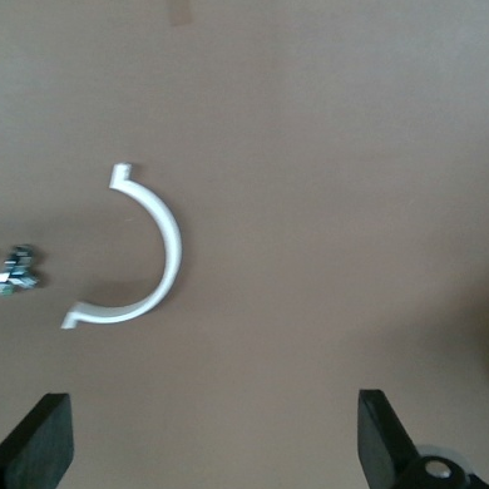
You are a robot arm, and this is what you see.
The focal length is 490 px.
Left or right: where is the white curved strip at [84, 312] relative to the jaws?

left

Along the gripper's forward direction, how far do the fingertips have left to the white curved strip at [84, 312]?

14.7 in

